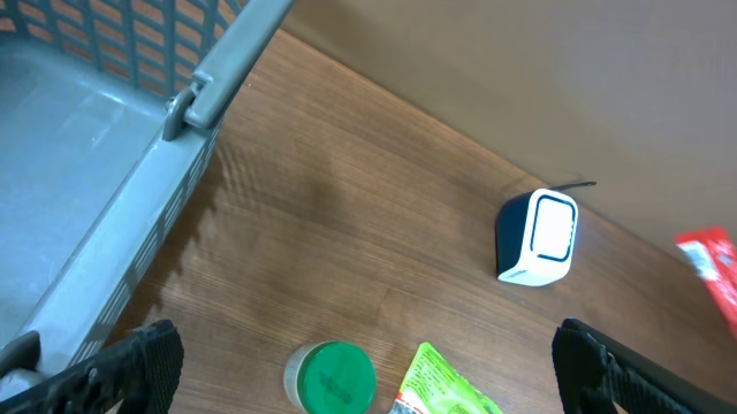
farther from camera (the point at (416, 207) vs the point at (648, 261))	the point at (648, 261)
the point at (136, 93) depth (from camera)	38.4cm
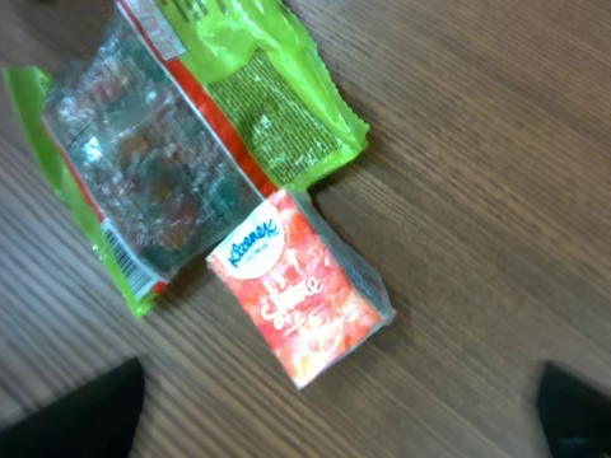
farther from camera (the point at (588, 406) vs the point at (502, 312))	the point at (502, 312)
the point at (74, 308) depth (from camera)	24.5cm
